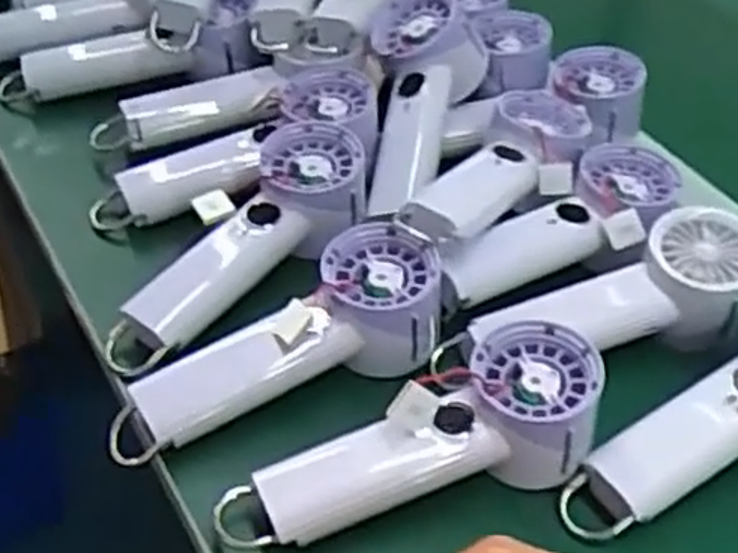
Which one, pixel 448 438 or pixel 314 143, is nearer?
pixel 448 438

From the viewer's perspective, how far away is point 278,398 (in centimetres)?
52.0

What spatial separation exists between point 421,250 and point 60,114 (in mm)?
304

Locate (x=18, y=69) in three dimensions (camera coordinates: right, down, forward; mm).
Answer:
(-255, -151, 720)

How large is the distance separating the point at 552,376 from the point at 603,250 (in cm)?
13.5

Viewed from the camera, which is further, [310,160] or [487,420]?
[310,160]

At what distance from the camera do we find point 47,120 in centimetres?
69.8

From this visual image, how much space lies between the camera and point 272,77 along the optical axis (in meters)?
0.68

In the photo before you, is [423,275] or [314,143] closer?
[423,275]

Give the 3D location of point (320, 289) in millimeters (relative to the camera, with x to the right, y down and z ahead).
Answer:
(-26, 7, 529)

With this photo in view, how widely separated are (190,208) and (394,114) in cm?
16.6

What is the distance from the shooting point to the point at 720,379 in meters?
0.52

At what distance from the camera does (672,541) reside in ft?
1.59

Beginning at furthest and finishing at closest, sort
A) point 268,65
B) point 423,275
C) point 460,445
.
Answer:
1. point 268,65
2. point 423,275
3. point 460,445

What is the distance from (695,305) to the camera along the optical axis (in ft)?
1.85

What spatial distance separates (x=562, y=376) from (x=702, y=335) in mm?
126

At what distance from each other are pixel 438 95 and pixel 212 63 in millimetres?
165

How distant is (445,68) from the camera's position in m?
0.68

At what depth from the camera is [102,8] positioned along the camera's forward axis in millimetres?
748

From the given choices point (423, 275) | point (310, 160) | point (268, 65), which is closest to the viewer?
point (423, 275)

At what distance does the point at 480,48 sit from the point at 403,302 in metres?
0.26

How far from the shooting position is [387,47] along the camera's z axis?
2.243ft

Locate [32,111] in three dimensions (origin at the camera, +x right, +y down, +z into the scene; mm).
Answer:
(-240, -117, 705)
